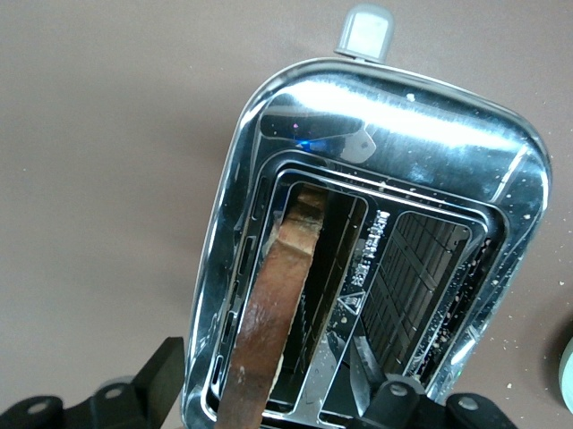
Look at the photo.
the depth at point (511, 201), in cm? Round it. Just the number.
16
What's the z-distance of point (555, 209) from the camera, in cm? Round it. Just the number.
35
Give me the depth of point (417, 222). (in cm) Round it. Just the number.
19
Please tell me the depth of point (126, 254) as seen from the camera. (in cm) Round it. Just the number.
37
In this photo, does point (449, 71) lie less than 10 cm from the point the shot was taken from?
no
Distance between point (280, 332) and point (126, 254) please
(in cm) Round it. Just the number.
30
